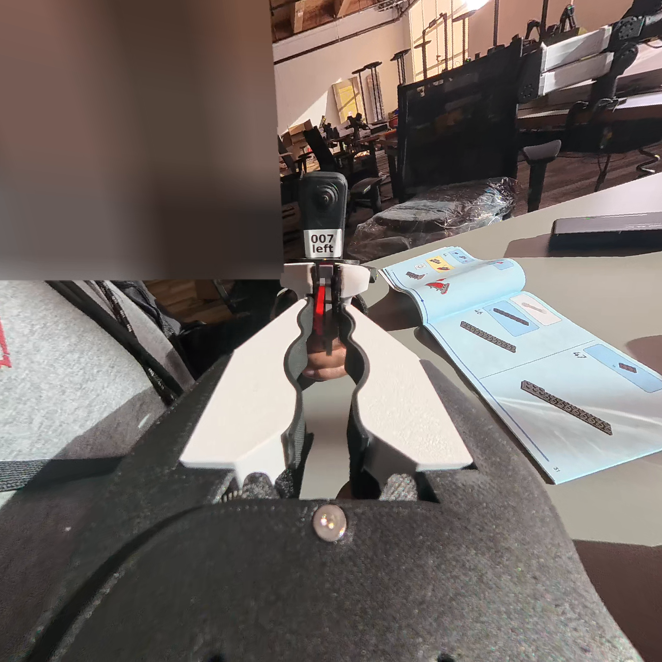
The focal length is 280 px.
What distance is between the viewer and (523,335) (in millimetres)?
292

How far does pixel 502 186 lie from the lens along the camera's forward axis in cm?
96.8

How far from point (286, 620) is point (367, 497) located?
197mm

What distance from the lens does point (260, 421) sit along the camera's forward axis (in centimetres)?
7.3

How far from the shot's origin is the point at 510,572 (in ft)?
0.150

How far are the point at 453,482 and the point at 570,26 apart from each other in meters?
4.981

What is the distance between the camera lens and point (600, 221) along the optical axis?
377 mm

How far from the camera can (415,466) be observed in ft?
0.211

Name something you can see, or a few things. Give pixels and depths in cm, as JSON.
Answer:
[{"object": "open instruction booklet", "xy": [521, 357], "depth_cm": 27.2}, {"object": "counter", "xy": [595, 510], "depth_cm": 17.3}]

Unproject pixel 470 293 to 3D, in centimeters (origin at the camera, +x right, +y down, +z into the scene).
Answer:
(16.7, -4.5, 33.7)

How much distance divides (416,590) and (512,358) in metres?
0.282

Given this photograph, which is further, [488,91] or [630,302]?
[488,91]

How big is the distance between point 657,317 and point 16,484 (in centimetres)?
48.1

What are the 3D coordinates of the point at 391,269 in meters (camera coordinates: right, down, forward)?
(0.103, -0.105, 0.480)

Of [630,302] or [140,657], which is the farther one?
[630,302]

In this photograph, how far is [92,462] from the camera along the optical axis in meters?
0.161

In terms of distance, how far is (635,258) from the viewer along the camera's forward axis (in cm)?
33.5

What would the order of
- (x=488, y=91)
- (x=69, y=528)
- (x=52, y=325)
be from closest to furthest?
(x=69, y=528) < (x=52, y=325) < (x=488, y=91)
